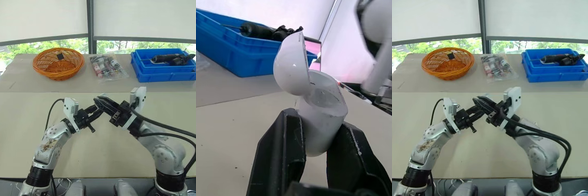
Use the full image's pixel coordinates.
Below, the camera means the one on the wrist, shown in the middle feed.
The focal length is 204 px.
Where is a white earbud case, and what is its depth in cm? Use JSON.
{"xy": [320, 118], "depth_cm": 7.8}
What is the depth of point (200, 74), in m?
0.391
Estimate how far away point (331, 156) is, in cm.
8.1
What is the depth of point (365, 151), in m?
0.069
